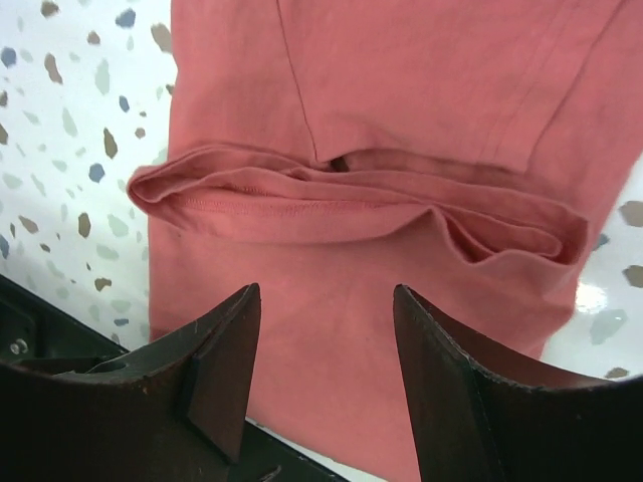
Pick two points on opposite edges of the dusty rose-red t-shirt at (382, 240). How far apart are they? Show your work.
Actual size ~ 25.5 cm
Endpoints: (150, 240), (594, 240)
Apparent size = 594 - 150 = 444 px
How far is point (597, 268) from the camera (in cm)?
19.0
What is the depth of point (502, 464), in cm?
6.1
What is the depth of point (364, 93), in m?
0.202
